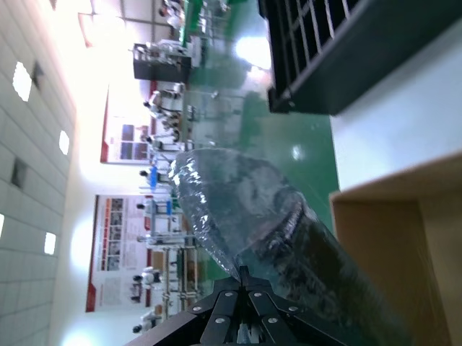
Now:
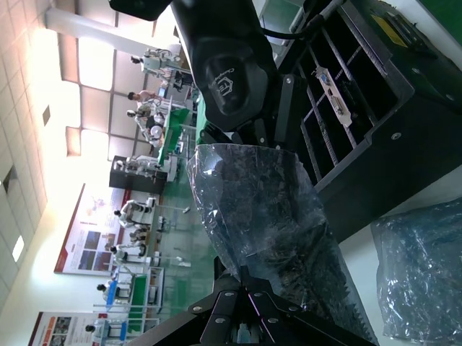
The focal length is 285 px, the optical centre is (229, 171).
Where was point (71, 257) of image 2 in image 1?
[112, 149]
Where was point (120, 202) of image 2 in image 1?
[147, 93]
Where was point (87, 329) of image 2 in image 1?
[138, 207]
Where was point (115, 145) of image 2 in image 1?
[132, 31]
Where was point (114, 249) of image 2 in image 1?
[149, 139]
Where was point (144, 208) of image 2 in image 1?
[172, 95]
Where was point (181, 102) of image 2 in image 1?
out of view
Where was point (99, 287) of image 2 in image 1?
[141, 173]
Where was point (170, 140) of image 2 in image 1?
[191, 17]
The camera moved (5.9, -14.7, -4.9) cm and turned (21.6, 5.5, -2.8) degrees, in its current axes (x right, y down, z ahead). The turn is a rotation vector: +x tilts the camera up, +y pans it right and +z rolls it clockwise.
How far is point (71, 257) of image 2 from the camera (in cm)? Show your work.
In image 1: (112, 149)
Lens distortion: small
With the camera's turn undone = (112, 149) rotated by (-21.6, -5.5, 2.8) degrees = (71, 254)
Parallax in y = 254 − 257 = -3 px, too small to triangulate
Estimated depth ≈ 703.7 cm
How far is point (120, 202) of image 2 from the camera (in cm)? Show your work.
In image 1: (147, 93)
Lens distortion: small
With the camera's turn undone = (147, 93) rotated by (-21.6, -5.5, 2.8) degrees = (121, 197)
Parallax in y = 197 − 202 = -5 px, too small to triangulate
Estimated depth ≈ 823.7 cm
